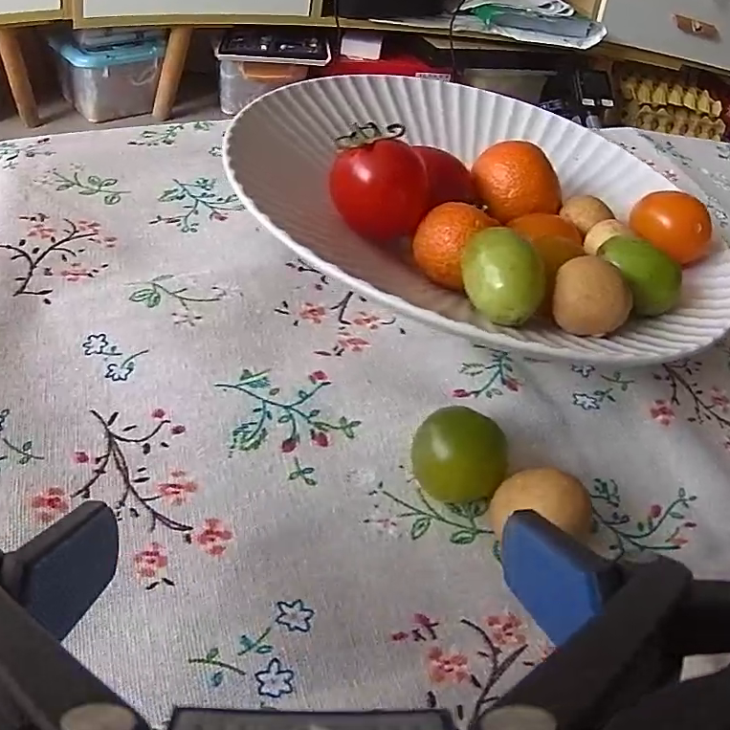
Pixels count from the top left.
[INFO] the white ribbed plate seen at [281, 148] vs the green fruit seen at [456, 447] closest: The green fruit
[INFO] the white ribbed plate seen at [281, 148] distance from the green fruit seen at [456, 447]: 14.6 centimetres
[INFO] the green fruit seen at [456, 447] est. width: 2.7 centimetres
